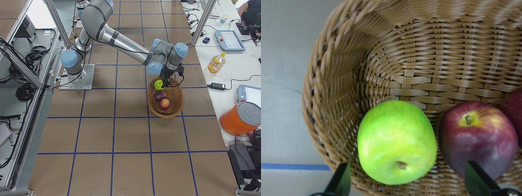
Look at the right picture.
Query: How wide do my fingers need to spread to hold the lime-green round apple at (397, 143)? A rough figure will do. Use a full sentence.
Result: Width-wise, the lime-green round apple at (397, 143) comes in at 3 in.
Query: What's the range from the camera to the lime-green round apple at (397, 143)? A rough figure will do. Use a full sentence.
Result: The depth of the lime-green round apple at (397, 143) is 7 in.
